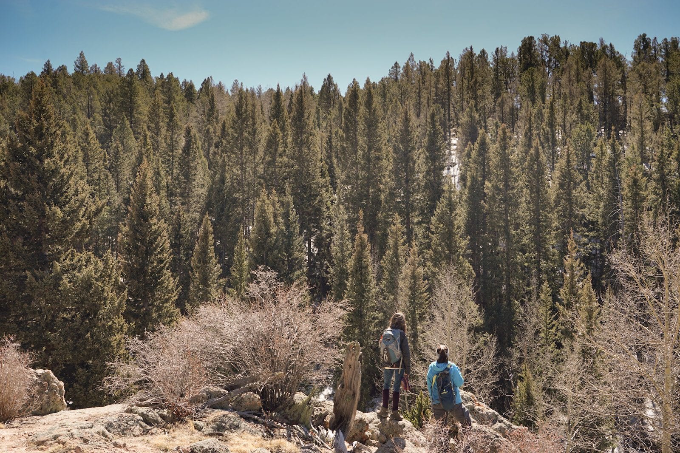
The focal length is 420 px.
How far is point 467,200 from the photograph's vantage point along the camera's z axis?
39.5 metres

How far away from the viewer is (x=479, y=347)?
89.5 feet

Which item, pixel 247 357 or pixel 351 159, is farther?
pixel 351 159

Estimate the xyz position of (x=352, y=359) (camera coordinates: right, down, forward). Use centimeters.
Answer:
(24, 265, 841)

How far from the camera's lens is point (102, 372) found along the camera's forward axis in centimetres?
1617

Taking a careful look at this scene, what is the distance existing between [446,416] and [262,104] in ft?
233

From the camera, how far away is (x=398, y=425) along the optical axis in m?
8.40

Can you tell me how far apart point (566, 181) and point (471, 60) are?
159 feet

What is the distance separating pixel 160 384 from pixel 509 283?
32.0 meters

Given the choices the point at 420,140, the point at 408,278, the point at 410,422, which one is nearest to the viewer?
the point at 410,422

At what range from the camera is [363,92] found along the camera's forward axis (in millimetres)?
61562

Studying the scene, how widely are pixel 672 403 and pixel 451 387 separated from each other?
876 cm

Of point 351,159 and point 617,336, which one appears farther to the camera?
point 351,159

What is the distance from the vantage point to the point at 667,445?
1157cm

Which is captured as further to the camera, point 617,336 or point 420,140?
point 420,140

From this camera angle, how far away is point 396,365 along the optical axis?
808 centimetres

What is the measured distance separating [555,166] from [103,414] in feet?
151

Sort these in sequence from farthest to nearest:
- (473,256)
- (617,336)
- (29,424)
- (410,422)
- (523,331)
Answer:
(473,256) → (523,331) → (617,336) → (410,422) → (29,424)

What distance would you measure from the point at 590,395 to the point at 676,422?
2.91 metres

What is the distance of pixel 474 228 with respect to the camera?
38531 mm

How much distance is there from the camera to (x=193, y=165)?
1606 inches

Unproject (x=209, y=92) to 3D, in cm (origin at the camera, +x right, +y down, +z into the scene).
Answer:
(-2425, -2480, 7844)

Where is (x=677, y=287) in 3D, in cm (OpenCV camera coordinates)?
(950, 171, 1191)
